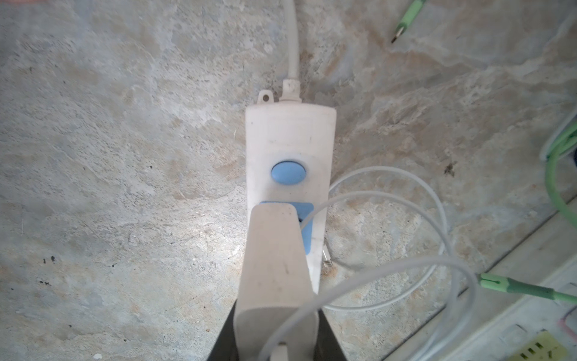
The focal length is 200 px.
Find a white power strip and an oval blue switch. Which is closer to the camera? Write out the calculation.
White power strip: pixel (509, 317), depth ≈ 14.6 cm
Oval blue switch: pixel (287, 173), depth ≈ 11.5 cm
Comparison: 11.5 < 14.6
Answer: oval blue switch
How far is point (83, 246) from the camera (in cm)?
16.8
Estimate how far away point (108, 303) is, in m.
0.183
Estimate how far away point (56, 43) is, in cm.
12.8
